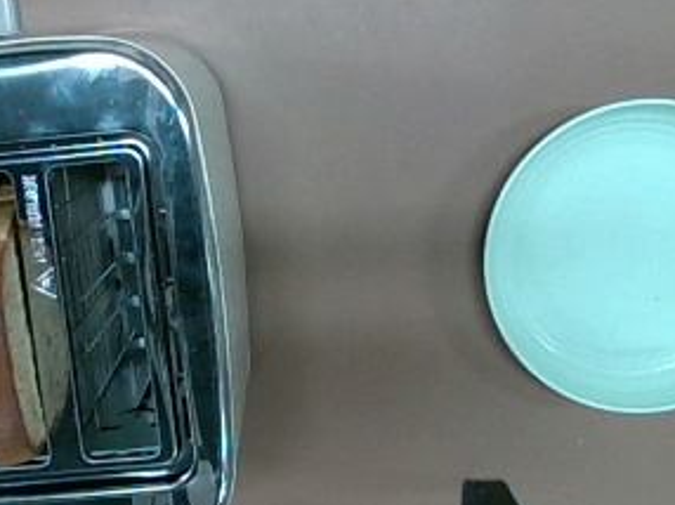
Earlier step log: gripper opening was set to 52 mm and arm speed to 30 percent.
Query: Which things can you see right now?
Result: I can see a toaster, bread, a pale green plate and a small dark object at the bottom edge.
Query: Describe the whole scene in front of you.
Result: I'm looking at a shiny metal toaster on the left, with a slice of bread in one slot and the other slot empty. A round pale green plate sits on the right, partly cut off by the edge of the view. Both are on a plain brownish-grey surface, and a small dark object shows at the bottom edge.
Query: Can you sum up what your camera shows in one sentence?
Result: My camera shows a chrome toaster holding bread on the left and an empty pale green plate on the right, on a brownish-grey surface.
Query: closest to cam between the toaster @ column 60, row 286 and the spot at column 357, row 395?
Result: toaster @ column 60, row 286
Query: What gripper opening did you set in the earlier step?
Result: 52 mm
